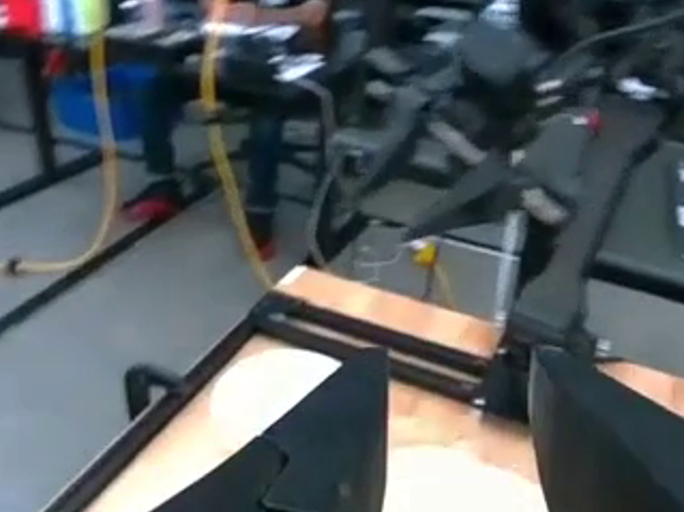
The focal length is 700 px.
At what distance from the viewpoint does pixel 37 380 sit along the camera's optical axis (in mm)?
2114

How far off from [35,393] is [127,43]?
1132mm

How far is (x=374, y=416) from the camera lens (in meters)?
0.084

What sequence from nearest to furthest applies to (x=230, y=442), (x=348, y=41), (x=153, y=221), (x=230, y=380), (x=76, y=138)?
(x=230, y=442) < (x=230, y=380) < (x=348, y=41) < (x=153, y=221) < (x=76, y=138)

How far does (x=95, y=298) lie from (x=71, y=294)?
93 mm

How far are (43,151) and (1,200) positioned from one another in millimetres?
298

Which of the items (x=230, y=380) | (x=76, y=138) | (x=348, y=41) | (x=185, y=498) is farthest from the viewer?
(x=76, y=138)

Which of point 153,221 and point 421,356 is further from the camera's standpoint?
point 153,221

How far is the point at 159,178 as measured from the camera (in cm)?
312.8

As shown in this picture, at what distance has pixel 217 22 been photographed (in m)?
2.402

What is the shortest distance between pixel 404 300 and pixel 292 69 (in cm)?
134.5

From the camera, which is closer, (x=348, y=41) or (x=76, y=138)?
(x=348, y=41)

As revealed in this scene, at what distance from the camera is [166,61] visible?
225.2 cm

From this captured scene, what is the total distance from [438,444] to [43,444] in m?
1.469

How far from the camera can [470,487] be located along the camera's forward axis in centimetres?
72.0

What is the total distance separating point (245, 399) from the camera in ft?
2.714

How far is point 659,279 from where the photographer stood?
1.017 metres

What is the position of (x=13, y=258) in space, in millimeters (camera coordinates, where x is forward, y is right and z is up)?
(2683, -1234, -8)

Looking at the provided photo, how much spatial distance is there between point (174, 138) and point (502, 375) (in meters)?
2.505

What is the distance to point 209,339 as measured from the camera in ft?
7.633

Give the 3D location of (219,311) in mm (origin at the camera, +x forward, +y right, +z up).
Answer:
(2466, -424, -196)

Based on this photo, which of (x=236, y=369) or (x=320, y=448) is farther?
(x=236, y=369)

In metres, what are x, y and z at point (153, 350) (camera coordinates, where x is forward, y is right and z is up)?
(2.260, -0.601, -0.303)
